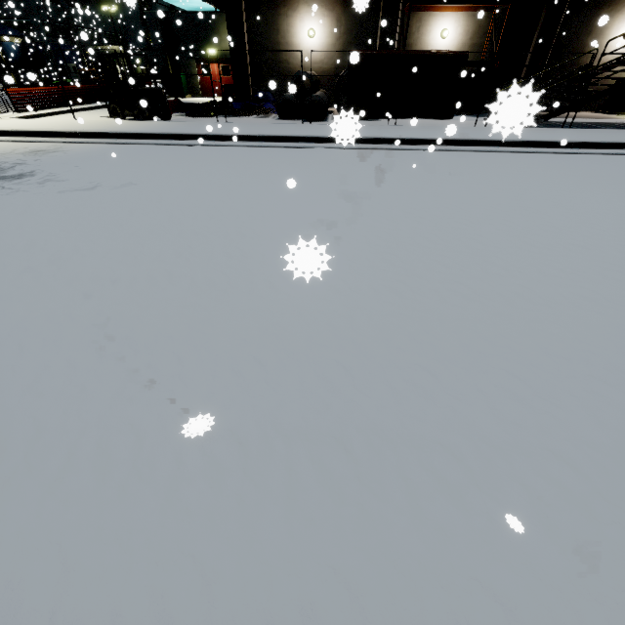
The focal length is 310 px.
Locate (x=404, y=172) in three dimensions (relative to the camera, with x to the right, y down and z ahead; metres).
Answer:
(2.11, -3.20, 7.13)

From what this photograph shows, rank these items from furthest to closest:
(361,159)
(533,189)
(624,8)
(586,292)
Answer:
(624,8) > (361,159) > (533,189) > (586,292)

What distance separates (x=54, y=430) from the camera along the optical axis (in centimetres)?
195

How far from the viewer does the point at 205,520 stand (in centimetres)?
155

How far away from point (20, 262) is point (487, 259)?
5502 mm

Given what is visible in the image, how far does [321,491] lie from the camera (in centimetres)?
168

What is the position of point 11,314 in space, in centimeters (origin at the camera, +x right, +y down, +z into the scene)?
(-275, 2, 285)

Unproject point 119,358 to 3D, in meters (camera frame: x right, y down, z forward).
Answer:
(-1.50, 0.36, 2.43)

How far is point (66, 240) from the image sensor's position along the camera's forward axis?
410 centimetres

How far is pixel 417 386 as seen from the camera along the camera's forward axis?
2238 millimetres

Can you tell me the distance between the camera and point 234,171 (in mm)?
7082

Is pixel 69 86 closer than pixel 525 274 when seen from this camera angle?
No

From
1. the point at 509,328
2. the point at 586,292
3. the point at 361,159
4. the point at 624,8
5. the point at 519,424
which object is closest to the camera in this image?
the point at 519,424

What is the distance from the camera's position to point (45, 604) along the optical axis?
1309 mm

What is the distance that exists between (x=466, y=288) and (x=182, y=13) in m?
30.6

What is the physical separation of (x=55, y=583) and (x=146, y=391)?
1.04 m

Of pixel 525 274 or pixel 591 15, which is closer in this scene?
pixel 525 274

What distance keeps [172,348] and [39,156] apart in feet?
30.4

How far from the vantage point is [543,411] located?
6.81 feet

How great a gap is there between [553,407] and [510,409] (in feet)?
0.98

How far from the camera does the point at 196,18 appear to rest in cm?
2252

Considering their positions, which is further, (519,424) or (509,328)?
(509,328)

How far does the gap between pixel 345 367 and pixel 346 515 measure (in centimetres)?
100
